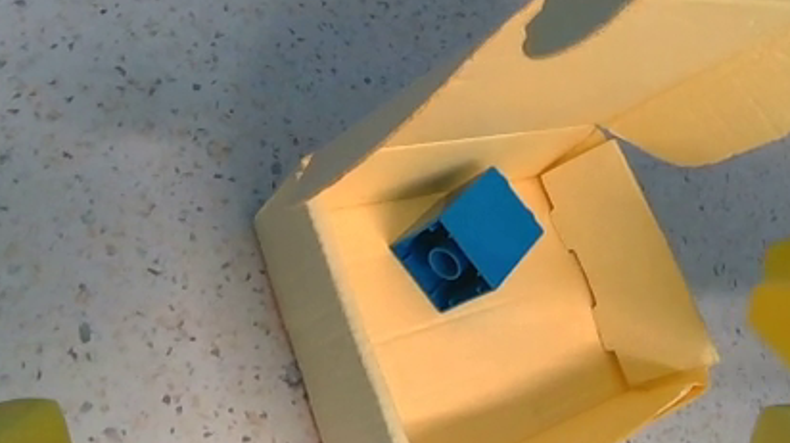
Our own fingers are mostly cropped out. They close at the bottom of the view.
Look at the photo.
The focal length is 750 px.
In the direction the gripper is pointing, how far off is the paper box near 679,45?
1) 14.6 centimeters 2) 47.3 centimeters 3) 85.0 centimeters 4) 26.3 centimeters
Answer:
1) 14.6 centimeters
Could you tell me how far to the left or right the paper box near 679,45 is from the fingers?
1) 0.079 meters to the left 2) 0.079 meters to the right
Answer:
2) 0.079 meters to the right
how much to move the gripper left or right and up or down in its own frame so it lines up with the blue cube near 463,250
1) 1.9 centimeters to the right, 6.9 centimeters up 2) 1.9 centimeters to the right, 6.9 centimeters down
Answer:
2) 1.9 centimeters to the right, 6.9 centimeters down
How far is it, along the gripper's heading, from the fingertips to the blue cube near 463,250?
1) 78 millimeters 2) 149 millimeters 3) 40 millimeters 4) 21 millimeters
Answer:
2) 149 millimeters
